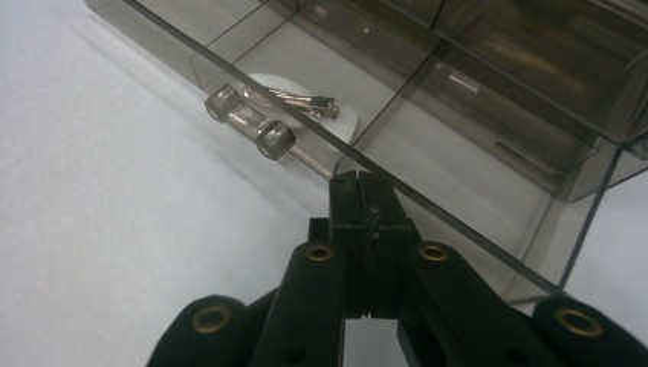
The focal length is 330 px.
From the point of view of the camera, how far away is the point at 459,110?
0.15m

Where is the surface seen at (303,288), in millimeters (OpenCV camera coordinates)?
(-4, 19, 60)

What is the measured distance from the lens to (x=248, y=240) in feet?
0.39

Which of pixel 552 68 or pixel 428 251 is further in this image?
pixel 552 68

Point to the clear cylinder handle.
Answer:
[249,121]

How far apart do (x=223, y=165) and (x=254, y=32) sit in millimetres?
73

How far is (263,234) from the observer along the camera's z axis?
12.1 cm

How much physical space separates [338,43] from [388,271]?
122 mm

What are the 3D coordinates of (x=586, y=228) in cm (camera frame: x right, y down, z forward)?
(10.3, 1.8, 12.9)

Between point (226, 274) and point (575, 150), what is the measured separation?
150 mm

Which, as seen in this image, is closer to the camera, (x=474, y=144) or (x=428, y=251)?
(x=428, y=251)

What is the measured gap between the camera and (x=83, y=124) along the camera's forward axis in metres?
0.14

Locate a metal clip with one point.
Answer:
(306, 100)

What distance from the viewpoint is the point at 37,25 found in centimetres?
15.6

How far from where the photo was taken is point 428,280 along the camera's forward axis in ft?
0.20

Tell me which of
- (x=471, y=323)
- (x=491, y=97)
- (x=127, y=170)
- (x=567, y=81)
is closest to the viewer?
(x=471, y=323)

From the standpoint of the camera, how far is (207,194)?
0.415ft

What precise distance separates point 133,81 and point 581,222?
196mm

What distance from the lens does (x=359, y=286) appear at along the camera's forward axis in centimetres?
7.4
